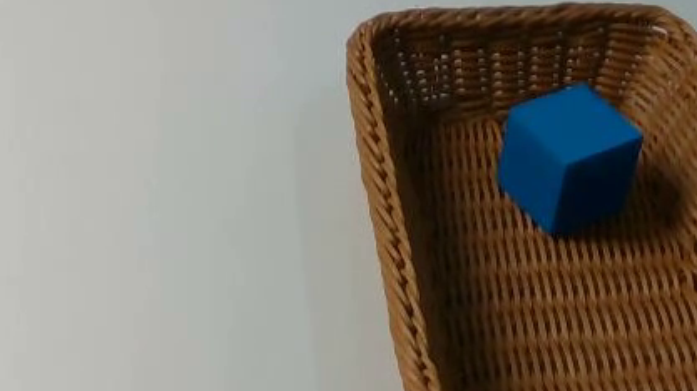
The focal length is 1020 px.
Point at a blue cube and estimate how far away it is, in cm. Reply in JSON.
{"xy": [569, 157], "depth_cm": 50.8}
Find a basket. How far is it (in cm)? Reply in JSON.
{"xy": [401, 243], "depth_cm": 46.3}
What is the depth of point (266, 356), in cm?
49.5
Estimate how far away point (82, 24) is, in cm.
66.4
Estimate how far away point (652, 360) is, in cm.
49.6
